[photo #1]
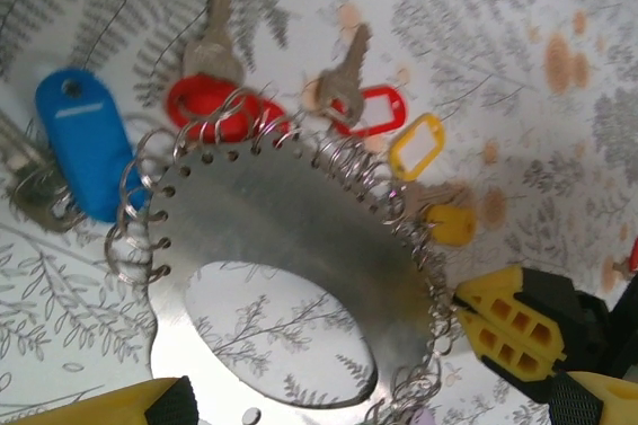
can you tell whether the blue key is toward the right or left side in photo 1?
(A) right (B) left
(B) left
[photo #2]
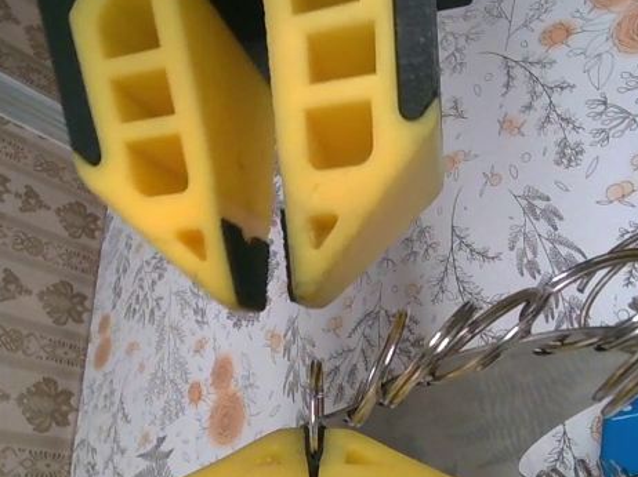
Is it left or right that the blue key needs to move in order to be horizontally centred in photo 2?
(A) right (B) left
(B) left
